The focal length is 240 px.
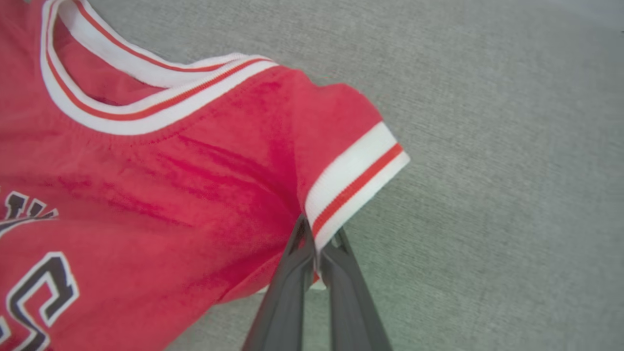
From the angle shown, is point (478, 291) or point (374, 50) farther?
point (374, 50)

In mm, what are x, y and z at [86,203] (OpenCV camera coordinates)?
(-111, 14, 116)

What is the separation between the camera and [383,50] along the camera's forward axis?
151mm

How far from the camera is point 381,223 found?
13.1cm

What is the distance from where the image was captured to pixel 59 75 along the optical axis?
0.125 m

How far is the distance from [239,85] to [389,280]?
0.128m

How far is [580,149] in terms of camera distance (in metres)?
0.145

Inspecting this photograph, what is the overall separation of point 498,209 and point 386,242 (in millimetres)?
68

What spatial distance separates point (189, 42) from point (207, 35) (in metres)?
0.012

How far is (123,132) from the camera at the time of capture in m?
0.120

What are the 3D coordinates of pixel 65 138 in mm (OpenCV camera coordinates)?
(-129, -19, 122)

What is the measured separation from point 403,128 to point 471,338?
11.9 cm

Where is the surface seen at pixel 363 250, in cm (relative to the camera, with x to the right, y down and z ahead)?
(2.8, 4.0, 12.9)

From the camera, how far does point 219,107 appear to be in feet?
0.395

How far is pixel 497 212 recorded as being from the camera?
134 millimetres

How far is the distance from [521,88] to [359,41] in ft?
0.357

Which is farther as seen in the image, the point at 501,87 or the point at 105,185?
the point at 501,87

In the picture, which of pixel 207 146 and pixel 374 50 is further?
pixel 374 50

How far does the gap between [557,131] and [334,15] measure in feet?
0.524

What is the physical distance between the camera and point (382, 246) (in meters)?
0.129

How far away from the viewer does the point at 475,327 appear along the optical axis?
12.5 centimetres
